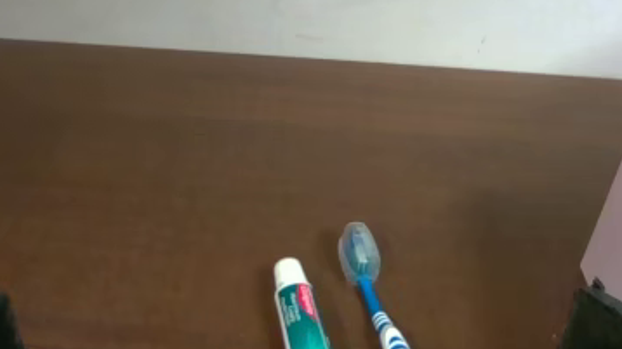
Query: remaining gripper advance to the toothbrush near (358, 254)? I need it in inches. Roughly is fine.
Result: 8 in
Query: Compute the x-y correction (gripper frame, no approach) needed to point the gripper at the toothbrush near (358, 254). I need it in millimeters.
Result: right 37 mm, then down 141 mm
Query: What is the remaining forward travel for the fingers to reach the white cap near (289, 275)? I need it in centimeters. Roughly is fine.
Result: 17 cm
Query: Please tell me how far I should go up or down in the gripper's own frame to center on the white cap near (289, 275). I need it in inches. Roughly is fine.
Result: down 5 in
